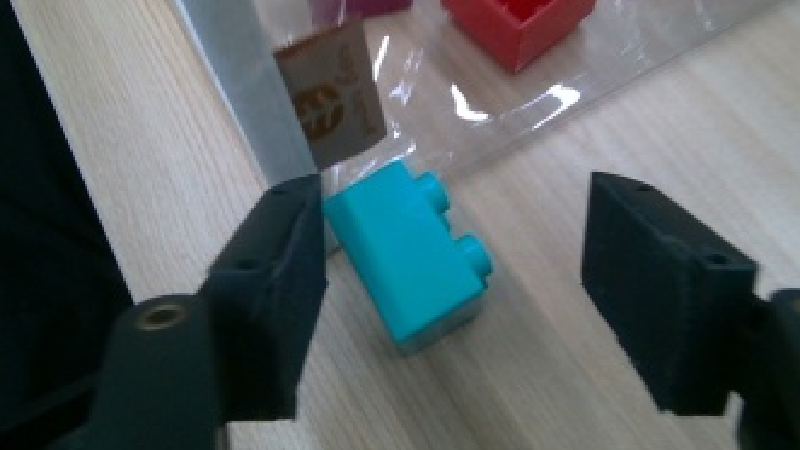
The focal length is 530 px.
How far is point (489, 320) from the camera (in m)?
0.123
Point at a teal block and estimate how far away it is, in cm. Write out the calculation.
Location: (424, 269)
Opposite edges: (362, 280), (448, 231)
Apparent size = √((448 - 362)² + (280 - 231)²) = 99 px
Real size ≈ 1.9 cm
Distance from the camera = focal length × real size / apparent size = 530 × 1.9 / 99 = 10.2 cm
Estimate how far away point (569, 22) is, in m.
0.145
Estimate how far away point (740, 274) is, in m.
0.063
